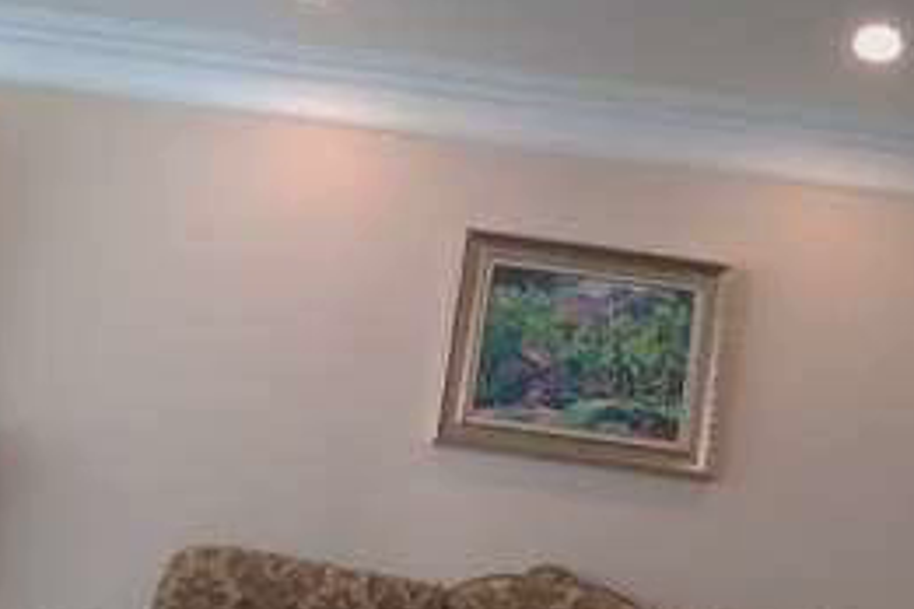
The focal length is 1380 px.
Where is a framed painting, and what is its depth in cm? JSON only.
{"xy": [579, 341], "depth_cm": 401.1}
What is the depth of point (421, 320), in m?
4.032
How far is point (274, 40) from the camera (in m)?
4.177
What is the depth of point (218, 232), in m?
4.083
